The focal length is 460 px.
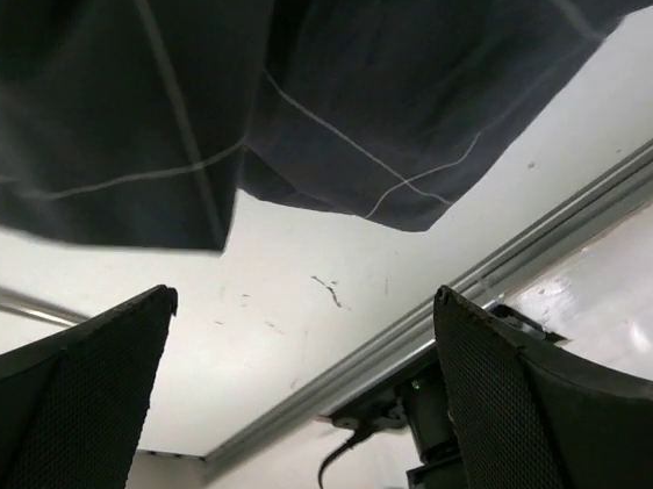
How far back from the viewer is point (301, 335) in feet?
1.085

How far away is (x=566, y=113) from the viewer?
0.228 m

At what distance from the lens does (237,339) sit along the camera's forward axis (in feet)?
1.045

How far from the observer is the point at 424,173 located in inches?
8.05

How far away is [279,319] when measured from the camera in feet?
1.020

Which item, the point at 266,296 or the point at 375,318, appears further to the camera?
the point at 375,318

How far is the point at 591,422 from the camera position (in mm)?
63

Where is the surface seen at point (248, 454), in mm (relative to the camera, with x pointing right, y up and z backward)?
(-80, -214, -462)

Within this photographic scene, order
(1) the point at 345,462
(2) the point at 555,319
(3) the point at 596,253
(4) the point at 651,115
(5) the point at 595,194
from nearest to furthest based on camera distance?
(4) the point at 651,115, (5) the point at 595,194, (3) the point at 596,253, (2) the point at 555,319, (1) the point at 345,462

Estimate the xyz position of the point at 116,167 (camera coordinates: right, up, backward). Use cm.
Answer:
(-5.4, 2.0, -11.6)

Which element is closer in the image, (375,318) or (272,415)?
(375,318)

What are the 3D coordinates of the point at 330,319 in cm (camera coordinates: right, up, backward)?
(0.3, -5.3, -32.3)

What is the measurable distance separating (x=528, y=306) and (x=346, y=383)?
0.528 ft

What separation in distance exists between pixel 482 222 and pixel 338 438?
29.7 centimetres

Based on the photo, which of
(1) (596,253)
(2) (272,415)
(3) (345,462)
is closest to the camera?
(1) (596,253)

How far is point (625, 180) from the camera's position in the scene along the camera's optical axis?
0.274 meters

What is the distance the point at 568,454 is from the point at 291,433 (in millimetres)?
403

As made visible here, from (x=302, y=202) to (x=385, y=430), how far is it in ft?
1.082

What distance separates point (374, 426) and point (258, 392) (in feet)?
0.462

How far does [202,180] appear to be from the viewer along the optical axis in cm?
12.2

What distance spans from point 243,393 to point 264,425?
7.5 cm

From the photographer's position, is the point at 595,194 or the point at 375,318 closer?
the point at 595,194

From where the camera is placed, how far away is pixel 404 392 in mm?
391
